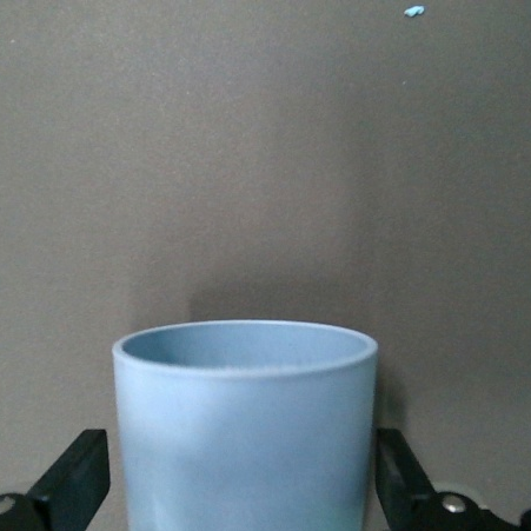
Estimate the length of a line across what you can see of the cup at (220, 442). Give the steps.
Physical span ≈ 7.8 cm
Endpoints: (121, 442), (369, 442)
Span in pixels = 369 − 121 = 248 px
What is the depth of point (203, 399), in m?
0.12
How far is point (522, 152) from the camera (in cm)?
17.1
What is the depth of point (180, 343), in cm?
17.0
